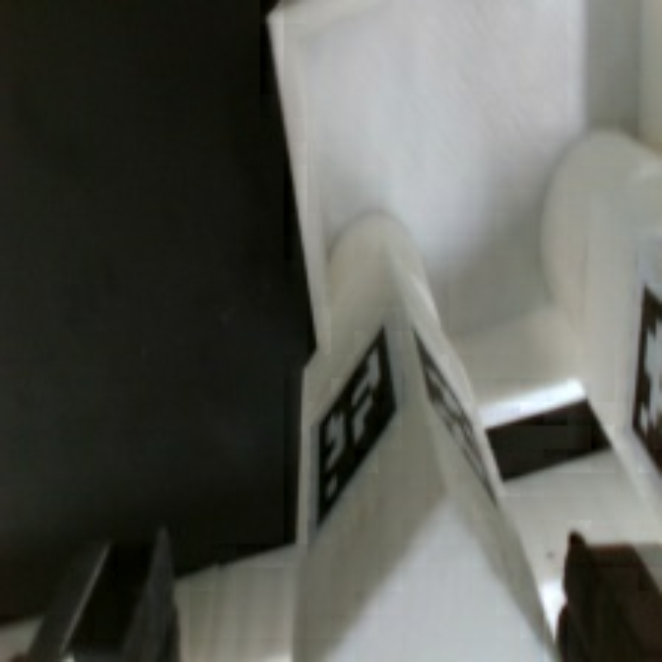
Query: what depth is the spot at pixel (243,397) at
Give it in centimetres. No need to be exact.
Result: The distance between the lens and the spot at pixel (243,397) is 16cm.
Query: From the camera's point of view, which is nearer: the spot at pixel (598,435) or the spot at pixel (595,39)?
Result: Between the spot at pixel (598,435) and the spot at pixel (595,39), the one that comes first in depth is the spot at pixel (595,39).
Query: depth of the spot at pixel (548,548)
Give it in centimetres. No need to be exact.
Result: In this image, the depth of the spot at pixel (548,548) is roughly 15cm.
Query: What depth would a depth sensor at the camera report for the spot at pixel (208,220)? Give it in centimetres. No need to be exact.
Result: From the lens, the spot at pixel (208,220) is about 14cm away.
